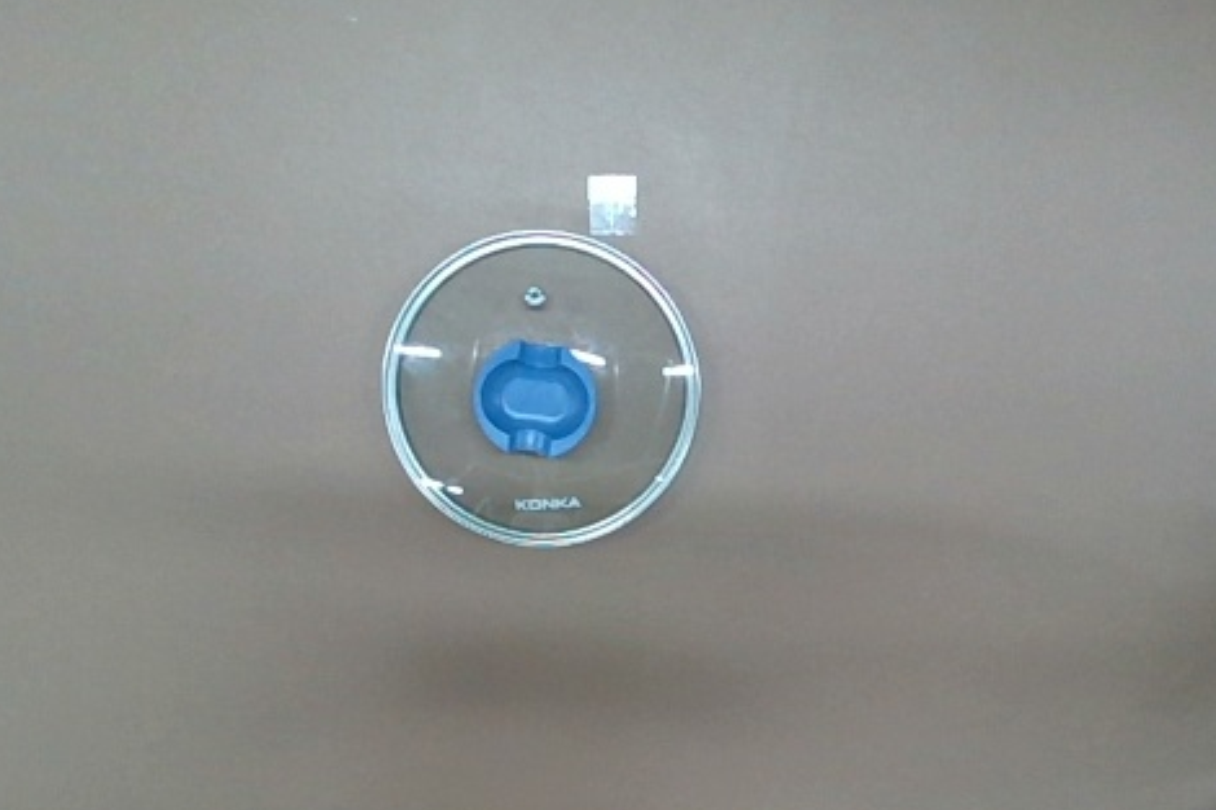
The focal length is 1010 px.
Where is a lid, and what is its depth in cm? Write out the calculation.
Pixel: (542, 397)
Opposite edges: (384, 388), (699, 388)
Span in the image = 699 − 384 = 315 px
True span ≈ 17.2 cm
Distance from the camera = focal length × true span / span in the image = 1010 × 17.2 / 315 = 55.1 cm
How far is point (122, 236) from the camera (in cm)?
52.8
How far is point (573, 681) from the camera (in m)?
0.58
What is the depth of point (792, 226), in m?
0.54
